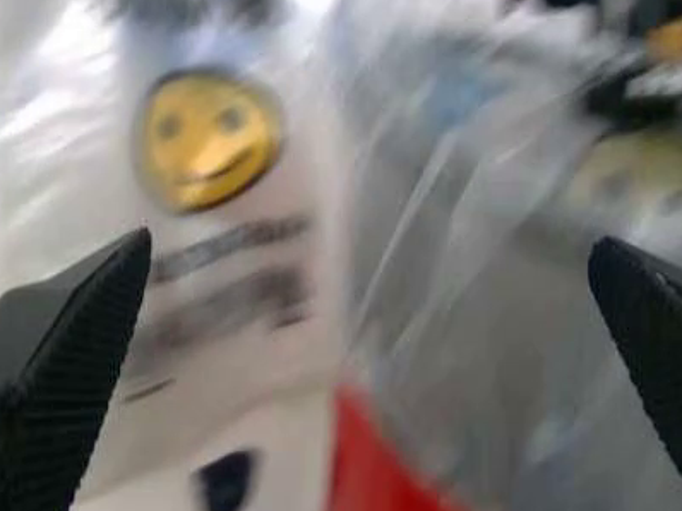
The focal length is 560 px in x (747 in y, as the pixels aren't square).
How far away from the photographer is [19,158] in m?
0.356

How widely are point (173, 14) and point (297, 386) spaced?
273 mm

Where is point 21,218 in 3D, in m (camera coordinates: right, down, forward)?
(-0.210, -0.018, 0.358)

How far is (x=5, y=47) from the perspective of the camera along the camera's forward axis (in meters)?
0.347

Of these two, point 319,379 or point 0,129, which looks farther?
point 319,379

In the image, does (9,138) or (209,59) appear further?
(209,59)

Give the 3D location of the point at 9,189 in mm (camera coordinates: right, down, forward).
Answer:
(-215, -32, 353)

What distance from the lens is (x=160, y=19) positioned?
41.6cm

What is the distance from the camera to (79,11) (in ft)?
1.216

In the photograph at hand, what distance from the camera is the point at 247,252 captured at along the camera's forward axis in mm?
478

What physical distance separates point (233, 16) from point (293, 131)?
0.087 meters

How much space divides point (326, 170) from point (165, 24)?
0.551 feet

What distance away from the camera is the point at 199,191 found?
441 mm

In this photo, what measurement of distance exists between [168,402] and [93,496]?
73 millimetres

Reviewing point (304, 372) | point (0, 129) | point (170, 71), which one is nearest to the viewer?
point (0, 129)

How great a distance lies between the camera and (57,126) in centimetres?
36.7

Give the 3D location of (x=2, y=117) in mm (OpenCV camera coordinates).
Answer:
(-217, -66, 349)

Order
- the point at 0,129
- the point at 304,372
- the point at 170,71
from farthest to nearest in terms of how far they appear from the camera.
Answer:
the point at 304,372, the point at 170,71, the point at 0,129

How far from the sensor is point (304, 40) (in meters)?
0.482

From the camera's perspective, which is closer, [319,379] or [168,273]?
[168,273]

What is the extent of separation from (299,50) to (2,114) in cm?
23.2

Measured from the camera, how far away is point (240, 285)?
476 mm

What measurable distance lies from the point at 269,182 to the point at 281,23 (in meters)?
0.101
